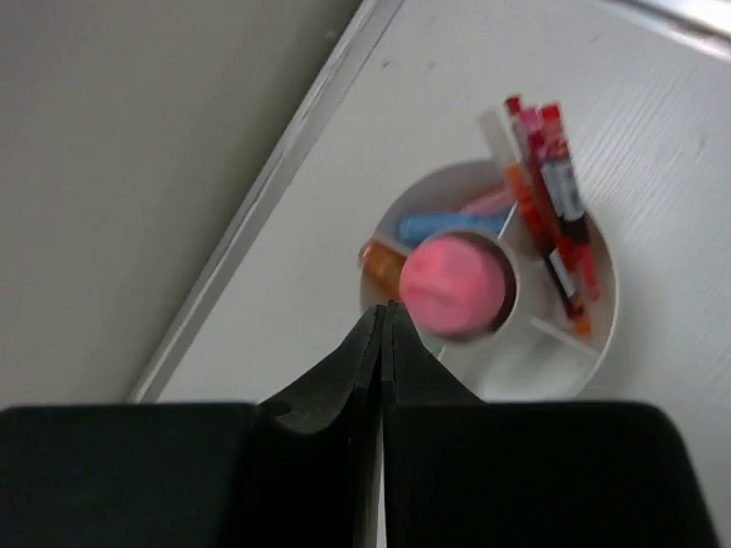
> Turn the picture a quarter turn clockwise: would the cup at <608, 302> be above or below the round pink eraser at <463, 285>?
below
> In image pixels, stepping by dx = x of the round pink eraser at <463, 285> minus x of the cup at <608, 302> moves you which way, left or right?
left
